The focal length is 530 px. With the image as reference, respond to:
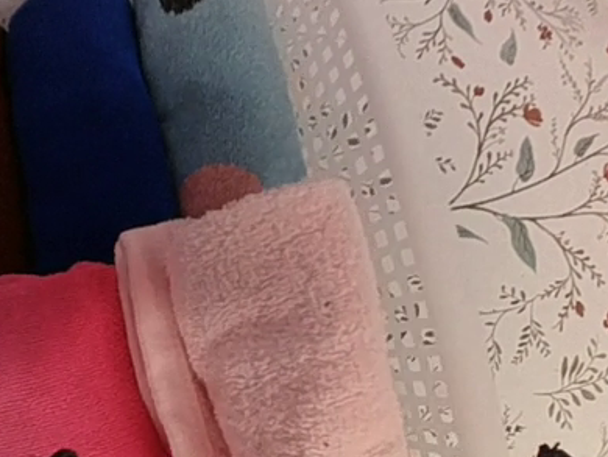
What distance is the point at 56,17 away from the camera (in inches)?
8.50

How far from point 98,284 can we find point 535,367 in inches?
10.02

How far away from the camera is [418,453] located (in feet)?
0.65

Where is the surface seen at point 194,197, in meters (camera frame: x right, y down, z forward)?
(-0.047, -0.013, 0.224)

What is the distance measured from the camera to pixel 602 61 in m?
0.35

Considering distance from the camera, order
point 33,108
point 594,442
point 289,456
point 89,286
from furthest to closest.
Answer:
point 594,442, point 33,108, point 89,286, point 289,456

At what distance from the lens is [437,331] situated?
0.609 feet

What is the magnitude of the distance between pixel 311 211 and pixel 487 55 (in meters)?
0.24

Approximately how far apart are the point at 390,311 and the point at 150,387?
0.10 m

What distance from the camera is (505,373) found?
291 millimetres

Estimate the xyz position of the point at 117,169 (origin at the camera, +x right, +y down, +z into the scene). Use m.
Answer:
(-0.080, -0.025, 0.218)

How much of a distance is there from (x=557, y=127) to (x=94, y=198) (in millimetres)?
293

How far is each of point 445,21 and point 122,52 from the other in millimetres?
215

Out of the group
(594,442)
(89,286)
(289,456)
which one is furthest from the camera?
(594,442)

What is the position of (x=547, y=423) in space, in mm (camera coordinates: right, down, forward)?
(150, 121, 290)

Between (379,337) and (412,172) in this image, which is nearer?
(379,337)

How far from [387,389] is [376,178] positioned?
8.4cm

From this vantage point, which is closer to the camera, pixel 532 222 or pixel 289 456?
pixel 289 456

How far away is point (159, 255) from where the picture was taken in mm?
158

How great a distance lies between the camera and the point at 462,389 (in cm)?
17.9

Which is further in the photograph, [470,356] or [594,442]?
[594,442]

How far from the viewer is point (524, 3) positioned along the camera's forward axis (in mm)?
348

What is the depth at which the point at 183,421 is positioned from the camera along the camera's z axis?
148 mm
